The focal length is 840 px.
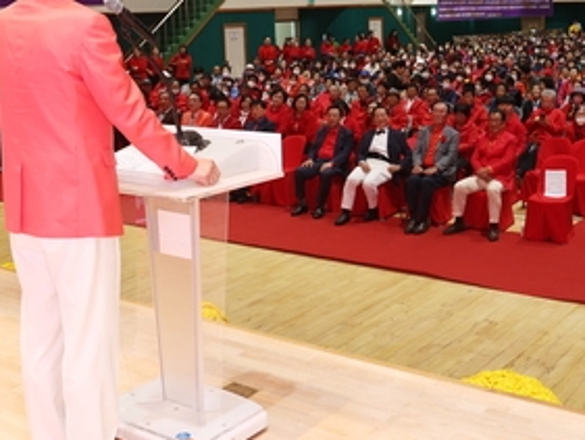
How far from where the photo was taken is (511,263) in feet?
21.5

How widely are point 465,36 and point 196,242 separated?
25203 millimetres

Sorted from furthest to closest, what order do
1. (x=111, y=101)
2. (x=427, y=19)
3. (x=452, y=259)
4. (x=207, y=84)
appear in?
(x=427, y=19) → (x=207, y=84) → (x=452, y=259) → (x=111, y=101)

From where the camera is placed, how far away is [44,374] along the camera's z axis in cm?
261

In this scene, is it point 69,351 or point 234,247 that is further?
point 234,247

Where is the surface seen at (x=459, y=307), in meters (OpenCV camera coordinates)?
(1.13, 0.59, 5.68)

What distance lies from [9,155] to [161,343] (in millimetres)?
932

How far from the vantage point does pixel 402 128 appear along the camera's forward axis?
358 inches

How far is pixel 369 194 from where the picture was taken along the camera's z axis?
7905 millimetres

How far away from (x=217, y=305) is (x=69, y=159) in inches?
35.9

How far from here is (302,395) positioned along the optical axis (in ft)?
11.3

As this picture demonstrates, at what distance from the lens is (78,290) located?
2470mm

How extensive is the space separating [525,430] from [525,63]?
1316cm

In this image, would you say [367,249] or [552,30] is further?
[552,30]

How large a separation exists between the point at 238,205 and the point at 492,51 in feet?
42.8

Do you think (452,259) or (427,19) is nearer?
(452,259)

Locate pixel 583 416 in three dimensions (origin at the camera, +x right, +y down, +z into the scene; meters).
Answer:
(1.12, 0.75, 3.20)

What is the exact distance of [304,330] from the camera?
17.6 ft

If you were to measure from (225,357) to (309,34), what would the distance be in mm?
18546

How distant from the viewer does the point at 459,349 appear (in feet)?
16.3

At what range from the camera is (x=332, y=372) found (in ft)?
12.1

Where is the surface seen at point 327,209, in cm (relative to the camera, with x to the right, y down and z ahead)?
(36, -11, 845)

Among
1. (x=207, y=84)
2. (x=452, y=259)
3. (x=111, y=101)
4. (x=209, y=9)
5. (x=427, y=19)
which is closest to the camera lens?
(x=111, y=101)
